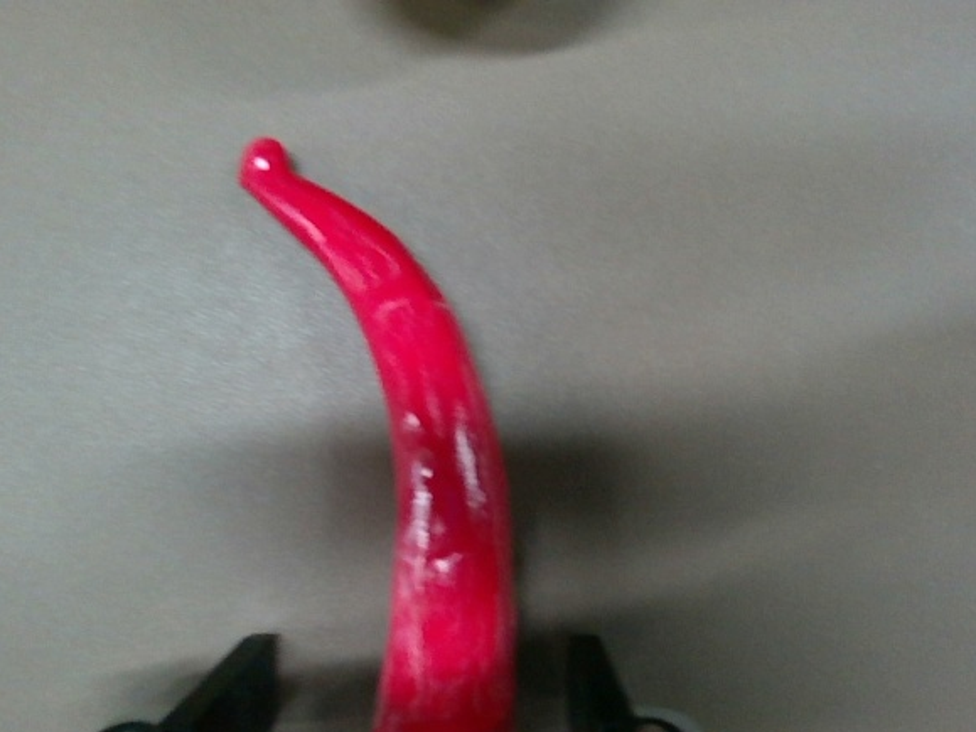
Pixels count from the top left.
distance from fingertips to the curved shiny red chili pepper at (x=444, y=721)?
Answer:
1.6 inches.
